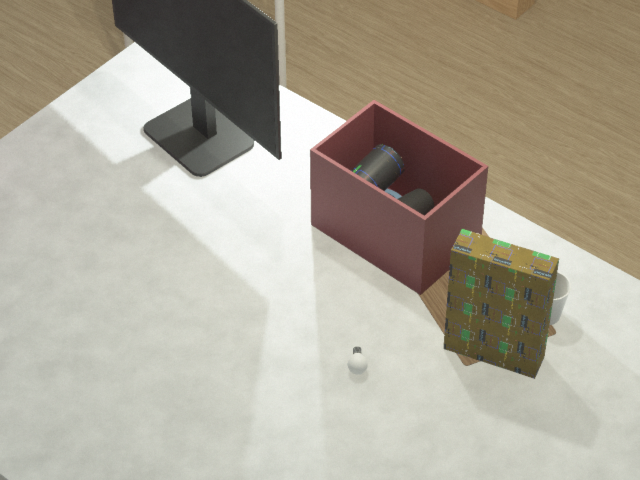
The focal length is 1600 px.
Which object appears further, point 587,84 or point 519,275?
point 587,84

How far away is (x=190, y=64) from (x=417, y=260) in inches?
26.43

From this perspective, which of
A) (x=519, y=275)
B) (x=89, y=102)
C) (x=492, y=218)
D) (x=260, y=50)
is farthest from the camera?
(x=89, y=102)

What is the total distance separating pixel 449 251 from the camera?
3251mm

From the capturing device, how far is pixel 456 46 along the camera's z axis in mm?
5093

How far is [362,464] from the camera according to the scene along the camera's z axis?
2966mm

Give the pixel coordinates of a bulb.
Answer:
(357, 362)

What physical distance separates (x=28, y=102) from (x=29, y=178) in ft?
4.872

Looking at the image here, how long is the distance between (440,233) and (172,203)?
618 millimetres

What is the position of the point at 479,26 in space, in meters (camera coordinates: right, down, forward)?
(0.515, -0.689, 5.161)

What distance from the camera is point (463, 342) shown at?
122.51 inches

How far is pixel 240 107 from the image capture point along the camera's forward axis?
3337 millimetres

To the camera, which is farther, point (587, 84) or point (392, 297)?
point (587, 84)

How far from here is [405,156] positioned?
335.1 cm

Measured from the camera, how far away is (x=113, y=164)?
3.519m

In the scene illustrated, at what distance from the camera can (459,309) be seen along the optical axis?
120.03 inches

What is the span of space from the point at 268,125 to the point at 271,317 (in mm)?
396

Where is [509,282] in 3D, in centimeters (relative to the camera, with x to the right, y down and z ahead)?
(34.8, 7.8, 293.8)
